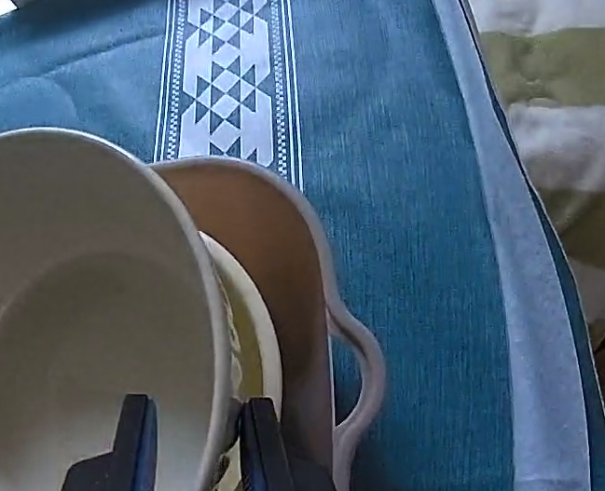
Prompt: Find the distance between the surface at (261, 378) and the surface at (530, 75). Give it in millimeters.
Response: about 408 mm

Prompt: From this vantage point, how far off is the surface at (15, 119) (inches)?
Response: about 11.7 in

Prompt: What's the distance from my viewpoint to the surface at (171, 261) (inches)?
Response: about 5.5 in

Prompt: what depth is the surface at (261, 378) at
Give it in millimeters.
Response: about 133 mm

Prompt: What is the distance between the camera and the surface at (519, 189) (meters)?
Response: about 0.176 m

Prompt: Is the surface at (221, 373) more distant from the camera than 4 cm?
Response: yes

